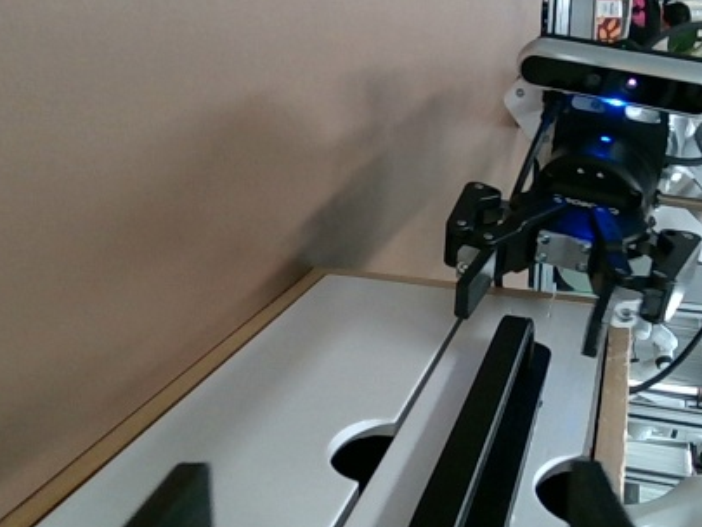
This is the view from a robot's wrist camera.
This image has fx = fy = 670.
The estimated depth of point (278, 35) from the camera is 39.0 cm.
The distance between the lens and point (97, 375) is 29.4 cm.
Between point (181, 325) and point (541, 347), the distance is 18.1 cm.
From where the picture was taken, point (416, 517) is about 20.1 cm away.
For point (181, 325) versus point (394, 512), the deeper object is point (181, 325).
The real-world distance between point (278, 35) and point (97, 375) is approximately 21.1 cm.
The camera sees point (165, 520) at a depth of 13.5 cm.
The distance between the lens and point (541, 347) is 33.9 cm.
